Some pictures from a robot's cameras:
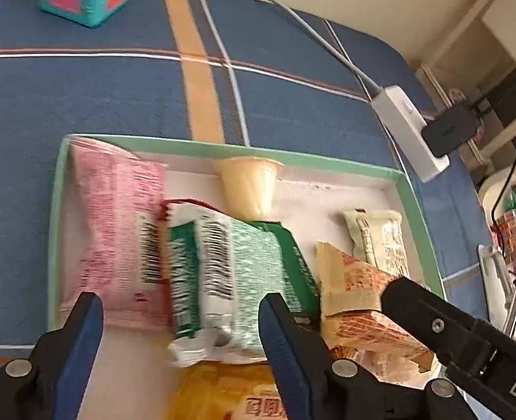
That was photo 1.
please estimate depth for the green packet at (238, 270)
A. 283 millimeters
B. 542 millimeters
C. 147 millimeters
C

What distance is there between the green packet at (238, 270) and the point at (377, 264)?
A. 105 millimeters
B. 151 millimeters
B

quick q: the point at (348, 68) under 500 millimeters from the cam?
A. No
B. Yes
B

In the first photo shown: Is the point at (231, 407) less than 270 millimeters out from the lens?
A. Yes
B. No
A

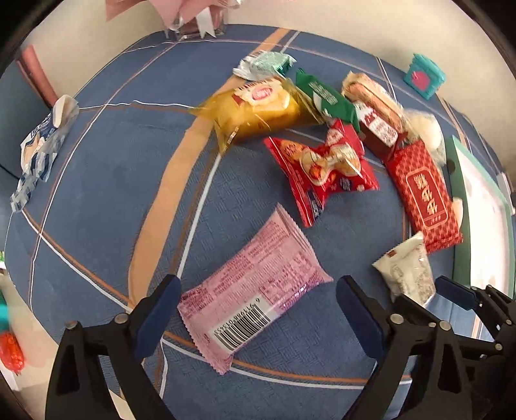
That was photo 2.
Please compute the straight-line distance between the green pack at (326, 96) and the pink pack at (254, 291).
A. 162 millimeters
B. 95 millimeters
A

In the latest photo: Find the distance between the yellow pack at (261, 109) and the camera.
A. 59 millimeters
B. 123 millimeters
B

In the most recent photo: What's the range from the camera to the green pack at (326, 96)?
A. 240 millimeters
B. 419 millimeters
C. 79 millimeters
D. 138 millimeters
D

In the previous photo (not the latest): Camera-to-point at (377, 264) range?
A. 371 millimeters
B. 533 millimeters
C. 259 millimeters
C

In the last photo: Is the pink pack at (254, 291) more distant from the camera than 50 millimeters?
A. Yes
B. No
A

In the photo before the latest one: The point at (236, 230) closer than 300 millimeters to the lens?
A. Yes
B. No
A

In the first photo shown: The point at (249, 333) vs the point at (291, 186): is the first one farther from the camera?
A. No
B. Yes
A

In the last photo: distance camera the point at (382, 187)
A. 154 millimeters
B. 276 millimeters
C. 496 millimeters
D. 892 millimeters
A

